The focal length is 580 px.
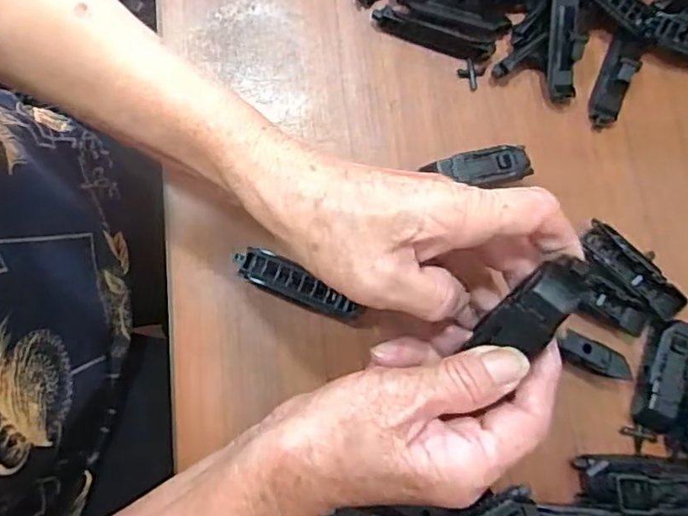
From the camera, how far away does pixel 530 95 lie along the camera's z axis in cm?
40.8

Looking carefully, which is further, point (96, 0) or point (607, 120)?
point (607, 120)

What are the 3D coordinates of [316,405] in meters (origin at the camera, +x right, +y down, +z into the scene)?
(-0.014, 0.060, 0.256)

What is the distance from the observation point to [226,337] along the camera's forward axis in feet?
1.200

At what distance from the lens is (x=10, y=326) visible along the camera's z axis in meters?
0.306

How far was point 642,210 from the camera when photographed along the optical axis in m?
0.416

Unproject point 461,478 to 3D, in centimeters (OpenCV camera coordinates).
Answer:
(4.3, 8.3, 25.1)

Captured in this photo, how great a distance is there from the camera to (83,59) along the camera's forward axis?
0.252 meters

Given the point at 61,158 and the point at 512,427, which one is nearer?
the point at 512,427

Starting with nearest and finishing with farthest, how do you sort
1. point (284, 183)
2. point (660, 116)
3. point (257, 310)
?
point (284, 183), point (257, 310), point (660, 116)

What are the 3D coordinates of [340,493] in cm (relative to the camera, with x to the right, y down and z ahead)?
(-0.4, 9.3, 25.3)

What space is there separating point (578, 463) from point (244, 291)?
21.7cm

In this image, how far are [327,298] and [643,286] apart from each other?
0.640ft

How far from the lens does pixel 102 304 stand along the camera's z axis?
1.353 feet

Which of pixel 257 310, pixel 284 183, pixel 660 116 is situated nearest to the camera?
pixel 284 183

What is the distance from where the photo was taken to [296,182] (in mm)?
244

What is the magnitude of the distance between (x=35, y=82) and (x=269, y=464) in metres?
0.214

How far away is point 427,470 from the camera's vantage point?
0.250m

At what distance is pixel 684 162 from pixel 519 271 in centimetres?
21.2

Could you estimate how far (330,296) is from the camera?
0.352 m

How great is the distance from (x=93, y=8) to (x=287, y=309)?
0.211 m

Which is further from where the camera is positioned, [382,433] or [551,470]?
[551,470]

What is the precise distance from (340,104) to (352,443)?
22.3cm
